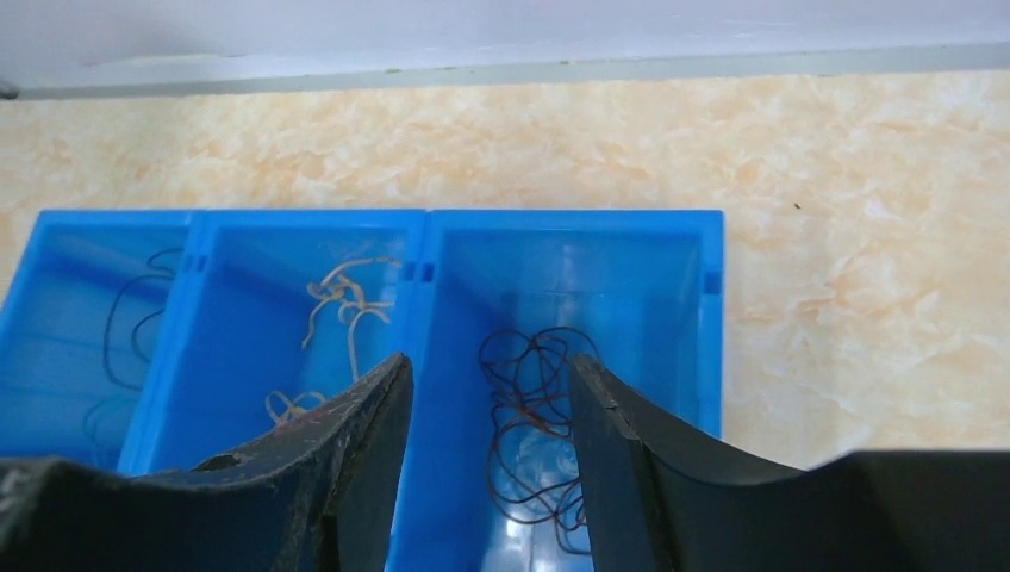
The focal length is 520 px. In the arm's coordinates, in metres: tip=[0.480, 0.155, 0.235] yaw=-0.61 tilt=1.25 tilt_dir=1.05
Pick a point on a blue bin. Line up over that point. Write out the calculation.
Blue bin: pixel (608, 273)
Going straight down, the gripper lands at: (574, 433)
Offset right in the picture ≈ 0.031 m
Offset up in the picture ≈ 0.087 m
Picture right, in the arm's axes = (cos(yaw), sin(yaw)) = (cos(-0.61), sin(-0.61)) = (0.820, -0.573)
Picture up, in the arm's axes = (-sin(yaw), cos(yaw)) = (0.573, 0.820)
Move = offset right * picture right + offset up * picture up = 0.031 * (0.820, -0.573) + 0.087 * (0.573, 0.820) = (0.075, 0.054) m
Target = tip + move = (0.480, 0.155) + (0.075, 0.054) = (0.555, 0.209) m
Distance to move = sqrt(0.075^2 + 0.054^2) = 0.092 m
Lined up already (within 0.02 m)? 0.092 >= 0.02, so no
